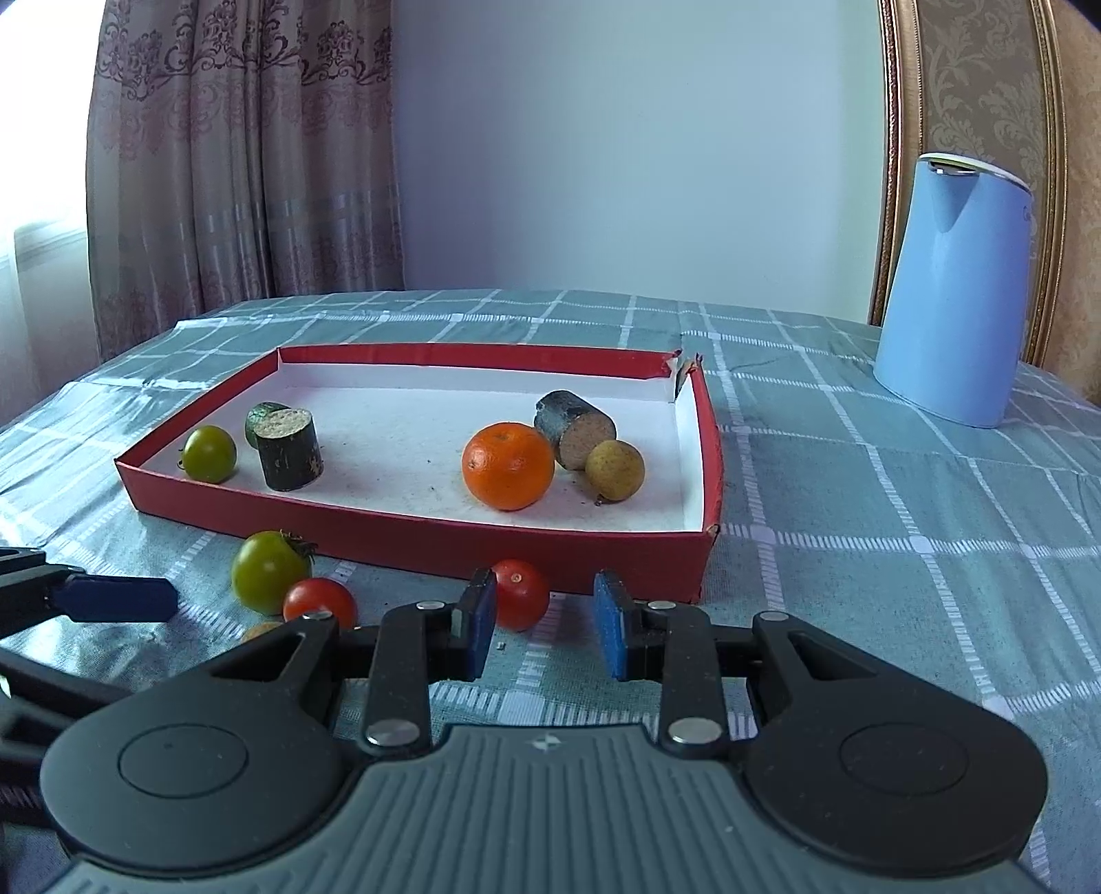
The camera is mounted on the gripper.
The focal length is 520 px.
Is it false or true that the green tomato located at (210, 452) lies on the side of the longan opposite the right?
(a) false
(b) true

(b) true

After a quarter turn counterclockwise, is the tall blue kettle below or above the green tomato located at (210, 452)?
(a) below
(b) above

(b) above

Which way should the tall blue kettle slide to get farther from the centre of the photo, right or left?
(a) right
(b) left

(a) right

